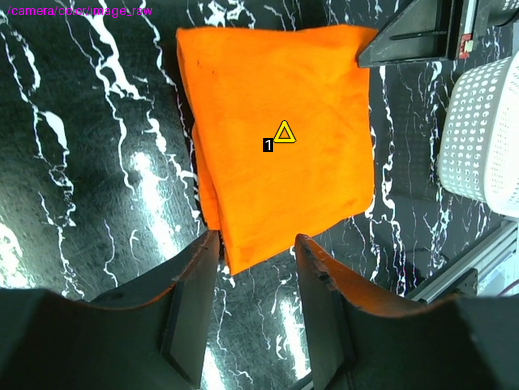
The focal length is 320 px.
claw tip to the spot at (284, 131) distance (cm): 17.0
